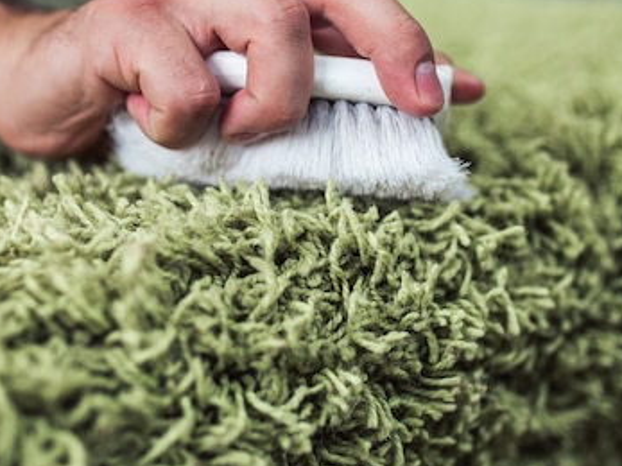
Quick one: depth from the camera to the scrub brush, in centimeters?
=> 46.1
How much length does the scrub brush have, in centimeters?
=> 13.5
